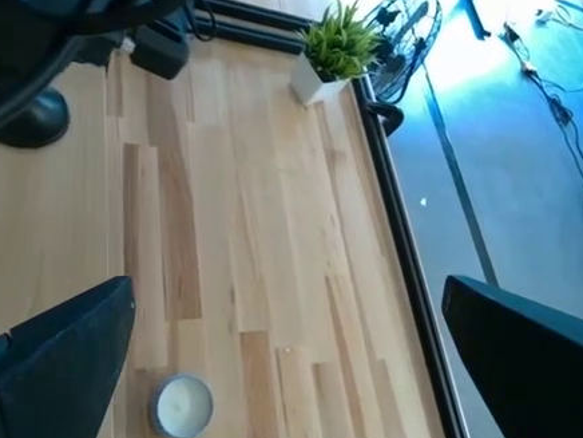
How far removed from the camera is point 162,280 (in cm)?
50.0

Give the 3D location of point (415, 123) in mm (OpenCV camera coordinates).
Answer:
(643, -499, 2322)

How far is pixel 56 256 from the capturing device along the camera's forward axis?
0.32 metres

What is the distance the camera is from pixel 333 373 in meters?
0.56

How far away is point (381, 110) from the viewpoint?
30.39 inches

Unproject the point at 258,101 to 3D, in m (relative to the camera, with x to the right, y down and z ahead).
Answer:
(-0.054, -0.188, 0.686)

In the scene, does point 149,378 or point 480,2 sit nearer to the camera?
point 149,378

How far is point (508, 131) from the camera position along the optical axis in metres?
2.71

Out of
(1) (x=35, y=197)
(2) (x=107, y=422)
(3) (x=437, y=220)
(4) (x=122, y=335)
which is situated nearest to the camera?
(4) (x=122, y=335)

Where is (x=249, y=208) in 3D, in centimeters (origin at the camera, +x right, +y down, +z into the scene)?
(-6.0, -1.5, 59.7)

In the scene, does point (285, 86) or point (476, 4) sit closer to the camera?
point (285, 86)

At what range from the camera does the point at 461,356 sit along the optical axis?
0.10 m

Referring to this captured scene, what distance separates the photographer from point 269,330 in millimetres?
539

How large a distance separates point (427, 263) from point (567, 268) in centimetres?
100.9

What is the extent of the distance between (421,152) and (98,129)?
6.784ft

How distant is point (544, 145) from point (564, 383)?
10.498ft

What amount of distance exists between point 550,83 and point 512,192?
125.3cm

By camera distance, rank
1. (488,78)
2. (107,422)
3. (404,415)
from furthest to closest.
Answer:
(488,78) > (404,415) > (107,422)

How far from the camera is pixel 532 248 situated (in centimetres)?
235.3

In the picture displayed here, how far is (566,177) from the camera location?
279.4cm

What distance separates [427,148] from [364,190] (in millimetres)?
1708

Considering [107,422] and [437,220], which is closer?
[107,422]

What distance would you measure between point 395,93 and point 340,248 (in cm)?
170.4
